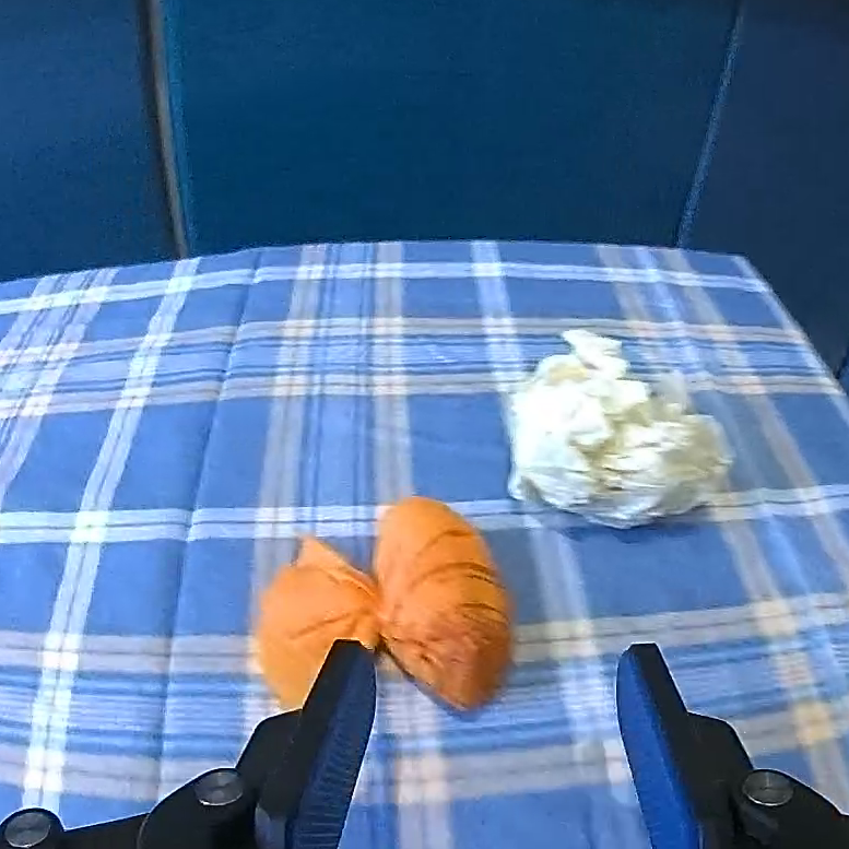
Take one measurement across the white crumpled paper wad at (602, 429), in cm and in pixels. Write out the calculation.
Physical size ~ 7.3 cm
Opposite edges: (508, 404), (730, 465)
Apparent size = sqrt((730 - 508)**2 + (465 - 404)**2) = 230 px
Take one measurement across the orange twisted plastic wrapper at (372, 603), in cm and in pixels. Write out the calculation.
Physical size ~ 6.9 cm
Opposite edges: (258, 603), (509, 603)
Apparent size = 509 - 258 = 251 px
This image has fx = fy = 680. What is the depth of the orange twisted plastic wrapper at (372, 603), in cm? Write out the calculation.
Depth = focal length * physical size / apparent size = 680 * 6.9 / 251 = 18.7 cm
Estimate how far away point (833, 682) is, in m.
0.187
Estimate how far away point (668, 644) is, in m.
0.193
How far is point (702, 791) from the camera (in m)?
0.078
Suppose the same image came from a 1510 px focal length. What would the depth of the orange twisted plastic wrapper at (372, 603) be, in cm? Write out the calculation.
Depth = focal length * physical size / apparent size = 1510 * 6.9 / 251 = 41.5 cm
